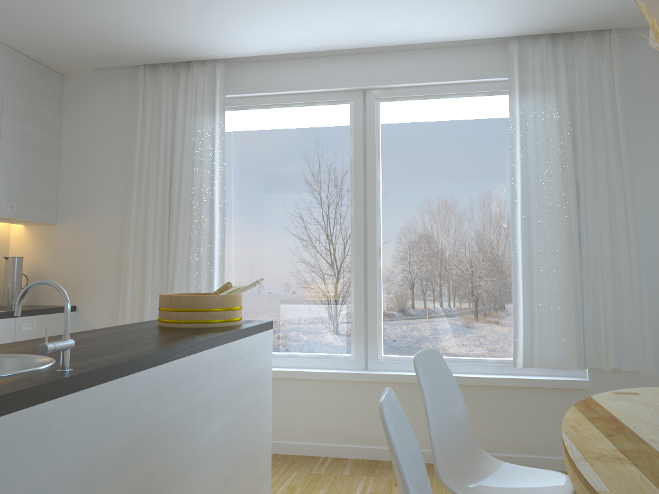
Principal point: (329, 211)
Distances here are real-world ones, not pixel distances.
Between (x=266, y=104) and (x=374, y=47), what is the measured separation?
0.87 metres

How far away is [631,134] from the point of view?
11.7ft

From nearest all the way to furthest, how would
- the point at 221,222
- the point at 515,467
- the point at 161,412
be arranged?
the point at 161,412 < the point at 515,467 < the point at 221,222

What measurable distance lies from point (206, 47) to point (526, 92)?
214 cm

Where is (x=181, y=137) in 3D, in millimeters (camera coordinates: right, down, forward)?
(-1056, -528, 4074)

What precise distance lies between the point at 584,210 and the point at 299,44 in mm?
2098

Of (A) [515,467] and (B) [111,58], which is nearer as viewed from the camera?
(A) [515,467]

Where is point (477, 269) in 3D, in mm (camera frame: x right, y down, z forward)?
(974, 382, 3739)

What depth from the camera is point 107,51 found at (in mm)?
3913

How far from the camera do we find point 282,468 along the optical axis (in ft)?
11.4

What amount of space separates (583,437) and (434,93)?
8.89ft

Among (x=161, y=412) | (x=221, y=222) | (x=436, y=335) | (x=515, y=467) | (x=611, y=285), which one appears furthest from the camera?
(x=221, y=222)

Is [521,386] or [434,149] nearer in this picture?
[521,386]

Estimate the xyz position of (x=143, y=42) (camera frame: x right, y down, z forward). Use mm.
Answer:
(-1233, -1115, 3771)

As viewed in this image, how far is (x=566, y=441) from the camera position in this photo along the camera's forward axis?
60.7 inches

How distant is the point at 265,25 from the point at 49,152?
1952 mm

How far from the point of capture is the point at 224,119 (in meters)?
4.06

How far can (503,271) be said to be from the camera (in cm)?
371

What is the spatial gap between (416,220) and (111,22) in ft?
7.54

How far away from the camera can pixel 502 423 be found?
11.5ft

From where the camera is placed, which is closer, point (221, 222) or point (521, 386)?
point (521, 386)

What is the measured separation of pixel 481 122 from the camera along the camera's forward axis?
384 cm

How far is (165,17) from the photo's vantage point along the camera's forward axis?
11.1 ft
